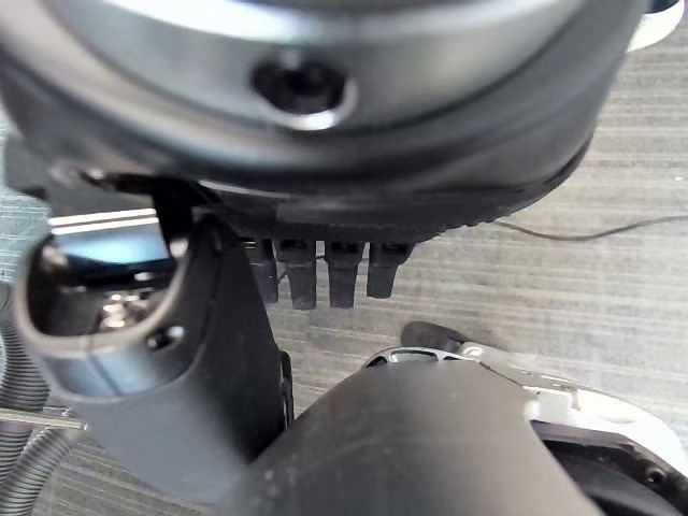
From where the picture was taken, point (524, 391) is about 11.2 cm away.
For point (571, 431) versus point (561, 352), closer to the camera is point (571, 431).
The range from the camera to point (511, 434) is 7.7 cm.
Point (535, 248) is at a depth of 57.1 cm.
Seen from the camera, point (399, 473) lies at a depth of 6.6 cm.
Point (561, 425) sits 13.8 cm from the camera.
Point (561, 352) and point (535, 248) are 18.1 cm apart.
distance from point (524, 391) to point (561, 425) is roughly 4.6 cm
